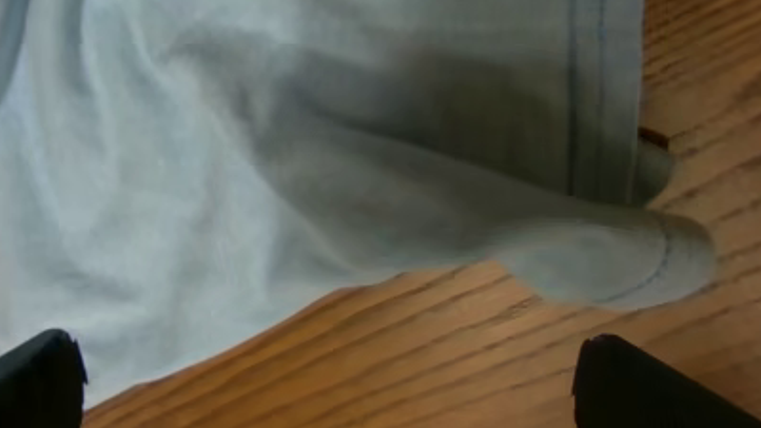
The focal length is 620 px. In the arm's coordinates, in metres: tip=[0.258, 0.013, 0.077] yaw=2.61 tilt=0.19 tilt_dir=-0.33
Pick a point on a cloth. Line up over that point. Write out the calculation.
Cloth: pixel (183, 58)
Going straight down, the gripper lands at: (388, 130)
Error right in the image ≈ -0.060 m
Error up in the image ≈ 0.015 m
Image right, in the arm's axes = (cos(yaw), sin(yaw)) = (cos(2.61), sin(2.61)) = (-0.862, 0.507)
Image up, in the arm's axes = (-sin(yaw), cos(yaw)) = (-0.507, -0.862)
Move = error right × image right + error up × image up = -0.060 × (-0.862, 0.507) + 0.015 × (-0.507, -0.862) = (0.044, -0.043) m
Target = tip + move = (0.258, 0.013) + (0.044, -0.043) = (0.302, -0.030) m
Distance to move = √(0.044² + (-0.043)²) = 0.062 m
Lined up before moving (within 0.02 m)? 0.062 ≥ 0.02, so no
